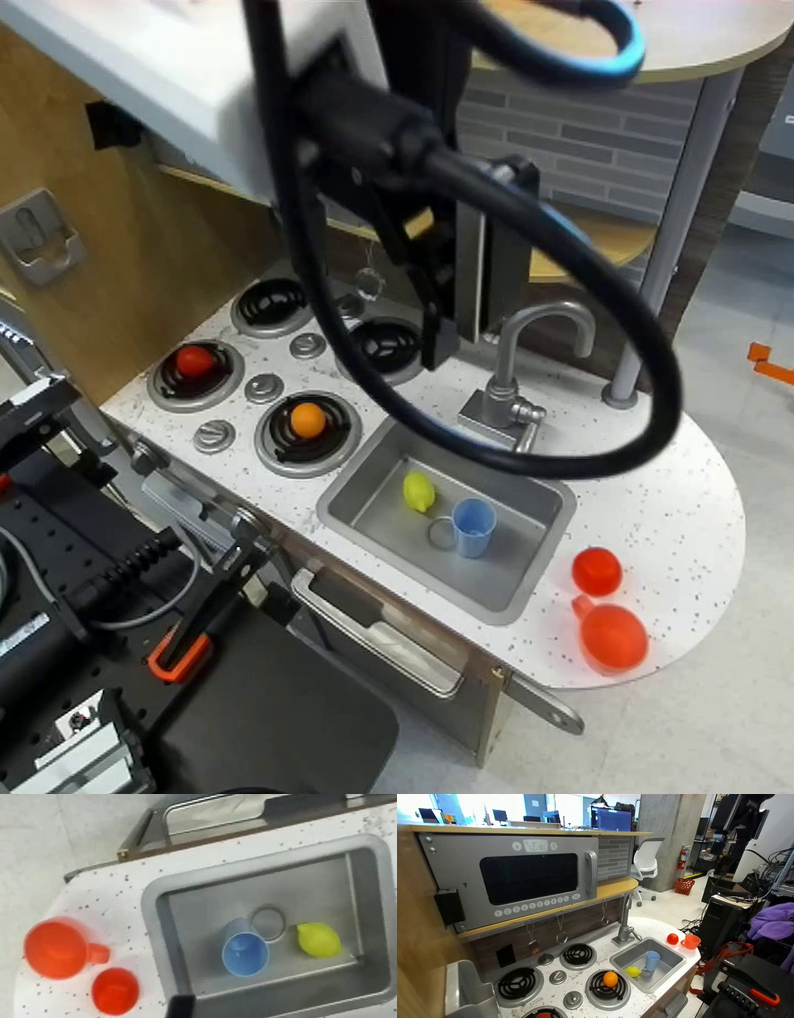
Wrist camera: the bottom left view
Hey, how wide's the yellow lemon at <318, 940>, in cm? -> Probably around 4.6 cm.
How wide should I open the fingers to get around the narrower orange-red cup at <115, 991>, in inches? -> Around 1.9 in across.
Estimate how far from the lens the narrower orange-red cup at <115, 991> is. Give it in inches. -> 20.7 in.
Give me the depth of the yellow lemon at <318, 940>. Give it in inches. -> Approximately 23.4 in.
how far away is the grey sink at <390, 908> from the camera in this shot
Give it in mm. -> It's about 551 mm away.
